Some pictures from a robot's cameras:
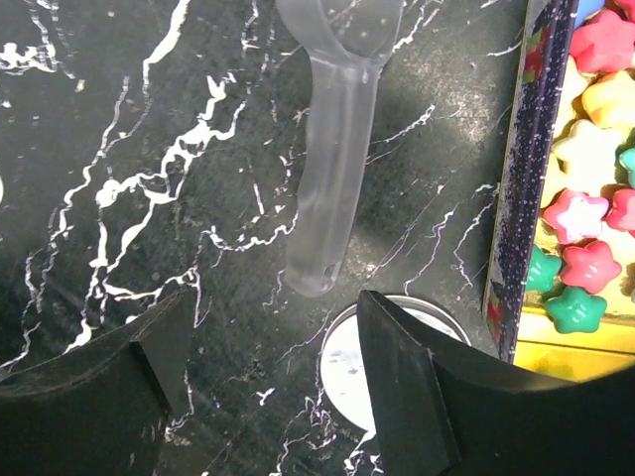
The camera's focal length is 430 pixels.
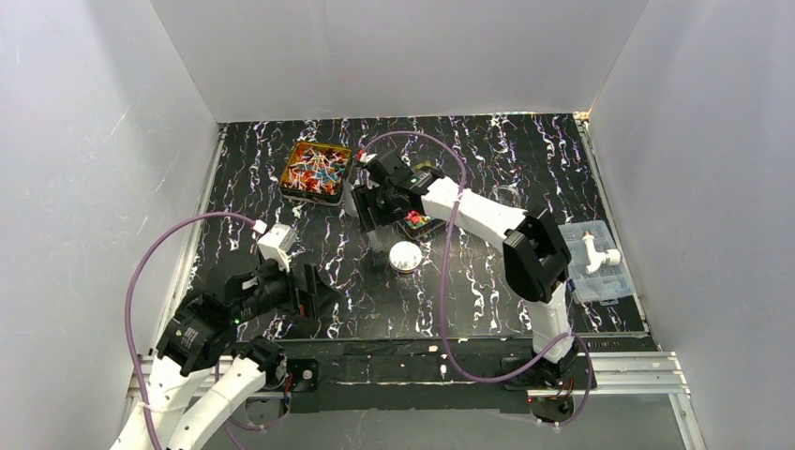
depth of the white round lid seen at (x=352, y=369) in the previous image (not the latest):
9.5 inches.
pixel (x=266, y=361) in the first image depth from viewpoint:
10.4 inches.
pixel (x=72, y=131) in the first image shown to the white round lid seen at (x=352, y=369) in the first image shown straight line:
8.5 inches.
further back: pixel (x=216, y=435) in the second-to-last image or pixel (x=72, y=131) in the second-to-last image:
Pixel (x=216, y=435) in the second-to-last image.
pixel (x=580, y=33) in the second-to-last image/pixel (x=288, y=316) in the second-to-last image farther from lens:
Pixel (x=288, y=316) in the second-to-last image.
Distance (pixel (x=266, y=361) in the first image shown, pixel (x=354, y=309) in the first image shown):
2.7 inches.
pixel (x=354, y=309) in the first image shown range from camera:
9.5 inches.
